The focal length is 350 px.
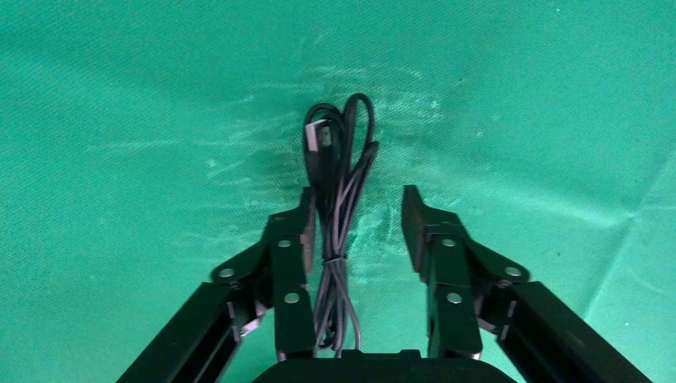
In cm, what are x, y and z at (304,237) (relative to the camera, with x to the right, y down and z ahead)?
(-1.3, 1.6, 13.0)

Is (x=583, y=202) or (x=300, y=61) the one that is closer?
(x=300, y=61)

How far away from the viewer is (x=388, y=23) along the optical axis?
155 mm

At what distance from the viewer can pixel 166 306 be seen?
182 mm

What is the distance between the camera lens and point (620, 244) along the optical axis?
0.208 metres

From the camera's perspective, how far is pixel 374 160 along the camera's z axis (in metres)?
0.169

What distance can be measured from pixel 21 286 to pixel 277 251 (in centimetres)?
14.7

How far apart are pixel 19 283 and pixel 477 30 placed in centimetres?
25.1

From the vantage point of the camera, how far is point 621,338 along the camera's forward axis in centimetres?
23.3

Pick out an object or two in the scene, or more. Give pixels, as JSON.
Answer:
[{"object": "thin grey tied cable", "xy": [335, 207]}]

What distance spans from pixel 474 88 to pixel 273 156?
10.3 cm

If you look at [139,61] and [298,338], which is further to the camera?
[139,61]

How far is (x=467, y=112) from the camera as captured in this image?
0.171 meters

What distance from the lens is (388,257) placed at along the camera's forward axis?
19.0 cm

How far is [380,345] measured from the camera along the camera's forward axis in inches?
8.18

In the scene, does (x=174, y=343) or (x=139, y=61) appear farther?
(x=139, y=61)

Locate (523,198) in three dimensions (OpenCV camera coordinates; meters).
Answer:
(0.101, 0.002, 0.190)

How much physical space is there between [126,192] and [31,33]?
7.2 centimetres
